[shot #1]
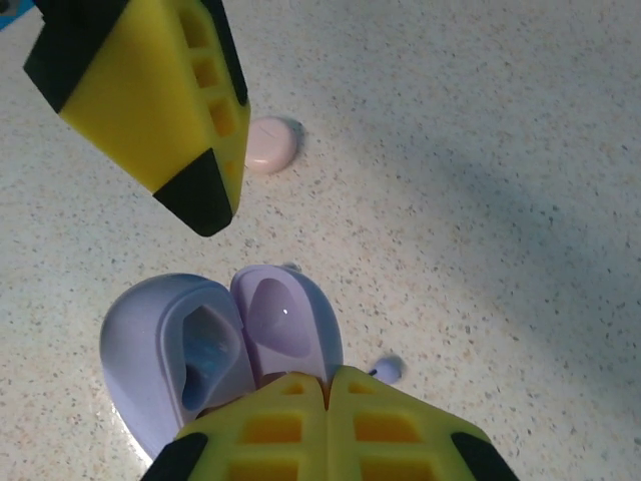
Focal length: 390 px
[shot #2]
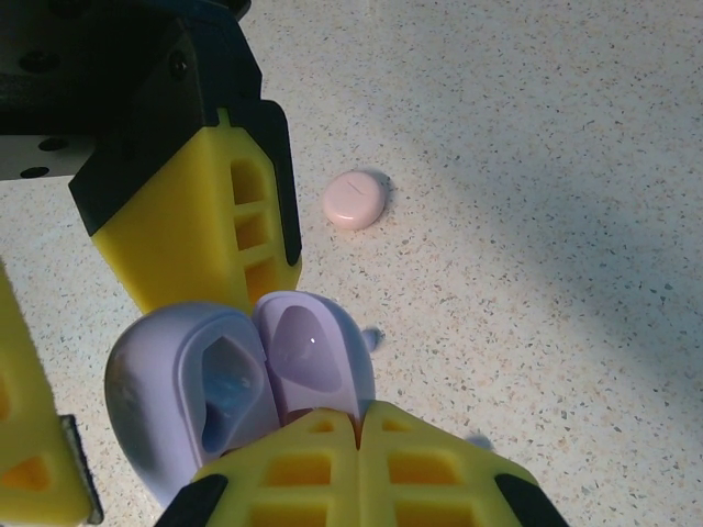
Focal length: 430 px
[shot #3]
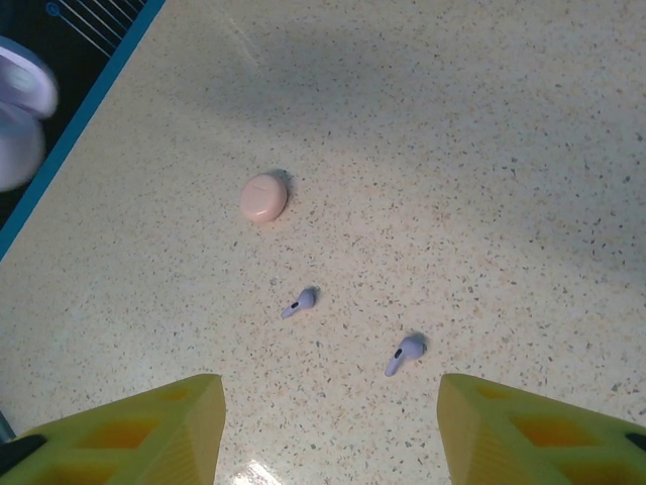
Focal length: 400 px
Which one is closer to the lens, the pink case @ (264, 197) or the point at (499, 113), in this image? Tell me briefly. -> Closer: the point at (499, 113)
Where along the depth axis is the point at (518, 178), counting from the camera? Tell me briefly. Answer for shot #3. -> Looks like 29.2 cm.
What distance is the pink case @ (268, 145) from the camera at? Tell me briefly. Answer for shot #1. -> 30.8 cm or so.
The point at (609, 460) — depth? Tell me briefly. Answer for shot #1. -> Looks like 21.1 cm.
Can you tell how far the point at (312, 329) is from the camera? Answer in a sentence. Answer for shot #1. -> I'd estimate 7.9 cm.
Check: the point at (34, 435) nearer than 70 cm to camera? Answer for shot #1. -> Yes
